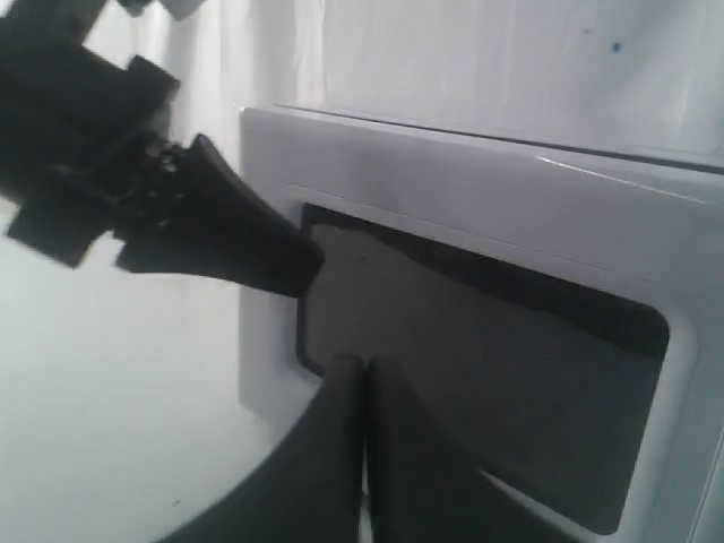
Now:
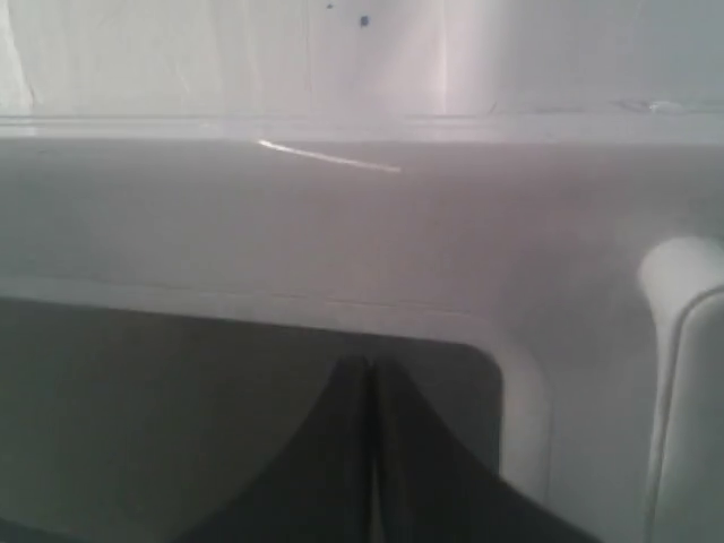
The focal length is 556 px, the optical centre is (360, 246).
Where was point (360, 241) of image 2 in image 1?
[613, 220]
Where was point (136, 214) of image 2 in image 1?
[476, 191]
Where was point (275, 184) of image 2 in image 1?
[566, 183]
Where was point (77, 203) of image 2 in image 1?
[442, 182]
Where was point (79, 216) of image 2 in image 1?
[442, 189]
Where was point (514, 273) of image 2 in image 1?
[710, 249]
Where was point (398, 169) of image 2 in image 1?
[646, 181]
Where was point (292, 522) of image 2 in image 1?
on the gripper
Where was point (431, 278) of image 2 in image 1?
[656, 247]
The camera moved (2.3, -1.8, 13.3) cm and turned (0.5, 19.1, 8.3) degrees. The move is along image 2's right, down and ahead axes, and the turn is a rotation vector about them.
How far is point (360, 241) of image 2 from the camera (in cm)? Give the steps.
In image 1: (613, 220)
Lens distortion: small
Corrected for the turn = (613, 220) rotated by (-0.5, -19.1, -8.3) degrees = (407, 206)
Shift in x = 407 − 360 = 47 px
Pixels from centre = 407 − 360 = 47 px
Depth = (focal length × move right − pixels from centre × move ahead) ÷ shift = (556 × 2.3 − 47 × 13.3) ÷ 47 = (1278.8 − 625.1) ÷ 47 = 653.7 ÷ 47 = 13.9 cm
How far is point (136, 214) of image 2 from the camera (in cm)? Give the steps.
In image 1: (476, 191)
Lens distortion: small
Corrected for the turn = (476, 191) rotated by (-0.5, -19.1, -8.3) degrees = (281, 194)
Shift in x = 281 − 136 = 145 px
Pixels from centre = 281 − 360 = -79 px
Depth = (focal length × move right − pixels from centre × move ahead) ÷ shift = (556 × 2.3 − (-79) × 13.3) ÷ 145 = (1278.8 − (-1050.7)) ÷ 145 = 2329.5 ÷ 145 = 16.1 cm
